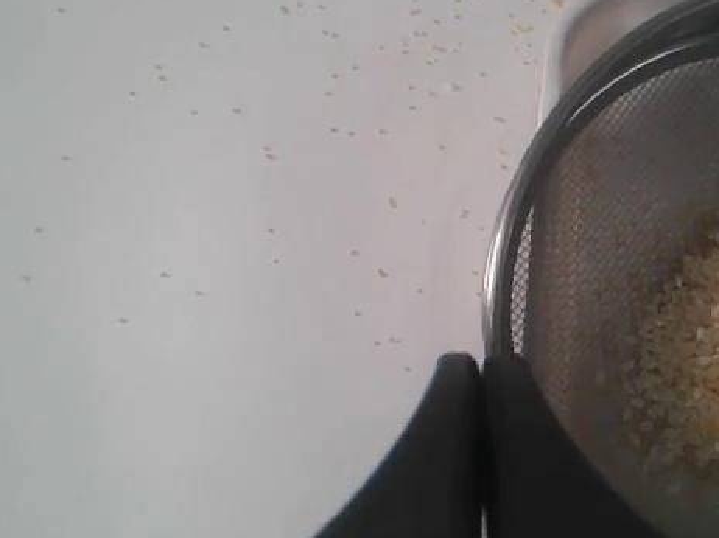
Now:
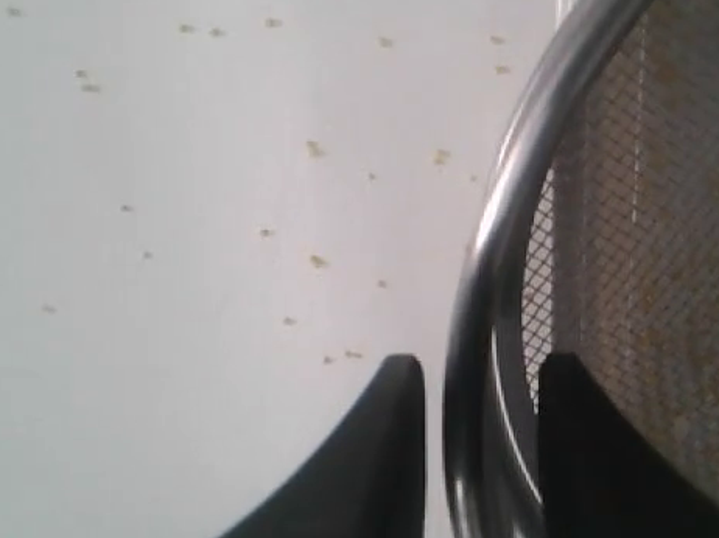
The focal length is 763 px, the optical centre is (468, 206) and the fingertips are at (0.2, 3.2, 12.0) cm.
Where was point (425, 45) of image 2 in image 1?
[463, 151]
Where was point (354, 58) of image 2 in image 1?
[423, 155]
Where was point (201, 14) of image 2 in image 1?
[344, 124]
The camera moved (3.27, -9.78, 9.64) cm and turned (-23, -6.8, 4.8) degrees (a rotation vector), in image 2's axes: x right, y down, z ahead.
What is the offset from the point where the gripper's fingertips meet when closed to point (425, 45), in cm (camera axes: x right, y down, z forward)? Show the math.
In image 1: (463, 151)
Lens distortion: small
Corrected for the turn = (463, 151) rotated by (23, 6.8, -4.8) degrees = (541, -190)
Disparity in y = -190 - 45 = -235 px
Pixels from centre = -190 - 206 = -396 px
Depth = (focal length × move down - pixels from centre × move ahead) / disparity = (763 × (-9.78) - (-396) × 9.64) / (-235) = (-7462.14 - (-3817.44)) / (-235) = -3644.7 / (-235) = 15.5 cm
Right of the camera = (x - centre x) × depth / focal length = (425 - 468) × 15.5 / 763 = -0.9 cm
Down from the camera = (y - centre y) × depth / focal length = (45 - 206) × 15.5 / 763 = -3.3 cm
Offset = (right, down, depth) - fingertips = (-0.9, -3.3, 15.5) - (0.2, 3.2, 12.0) = (-1.1, -6.5, 3.5) cm
Between the fingers? no
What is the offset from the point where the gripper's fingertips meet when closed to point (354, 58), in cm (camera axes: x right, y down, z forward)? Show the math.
In image 1: (423, 155)
Lens distortion: small
Corrected for the turn = (423, 155) rotated by (23, 6.8, -4.8) degrees = (496, -179)
Disparity in y = -179 - 58 = -237 px
Pixels from centre = -179 - 206 = -385 px
Depth = (focal length × move down - pixels from centre × move ahead) / disparity = (763 × (-9.78) - (-385) × 9.64) / (-237) = (-7462.14 - (-3711.4)) / (-237) = -3750.74 / (-237) = 15.8 cm
Right of the camera = (x - centre x) × depth / focal length = (354 - 468) × 15.8 / 763 = -2.4 cm
Down from the camera = (y - centre y) × depth / focal length = (58 - 206) × 15.8 / 763 = -3.1 cm
Offset = (right, down, depth) - fingertips = (-2.4, -3.1, 15.8) - (0.2, 3.2, 12.0) = (-2.6, -6.3, 3.8) cm
Between the fingers? no
